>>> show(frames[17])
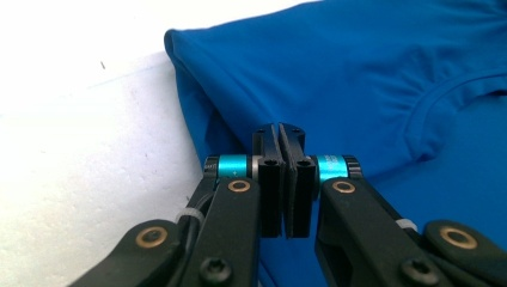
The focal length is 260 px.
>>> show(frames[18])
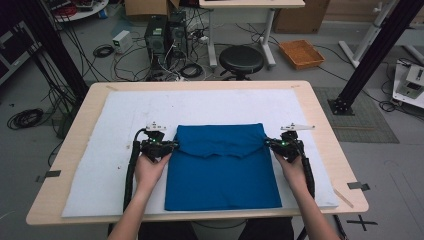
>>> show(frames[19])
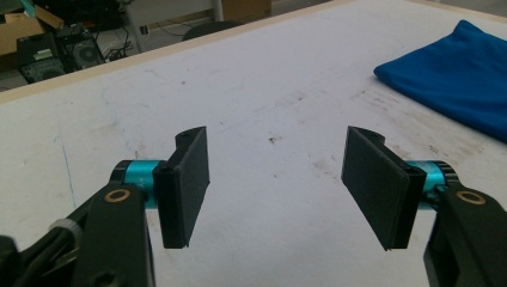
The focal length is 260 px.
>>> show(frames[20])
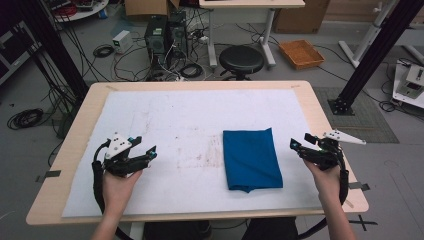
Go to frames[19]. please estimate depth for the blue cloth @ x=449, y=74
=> Depth: 0.314m.
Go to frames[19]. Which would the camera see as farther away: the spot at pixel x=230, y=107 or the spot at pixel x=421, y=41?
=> The spot at pixel x=421, y=41 is farther.
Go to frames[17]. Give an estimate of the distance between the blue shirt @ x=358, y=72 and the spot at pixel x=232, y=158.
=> I get 0.127m.
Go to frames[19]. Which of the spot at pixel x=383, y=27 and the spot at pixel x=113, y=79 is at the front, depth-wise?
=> Going with the spot at pixel x=113, y=79.
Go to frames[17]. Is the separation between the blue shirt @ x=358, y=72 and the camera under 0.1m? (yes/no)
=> No
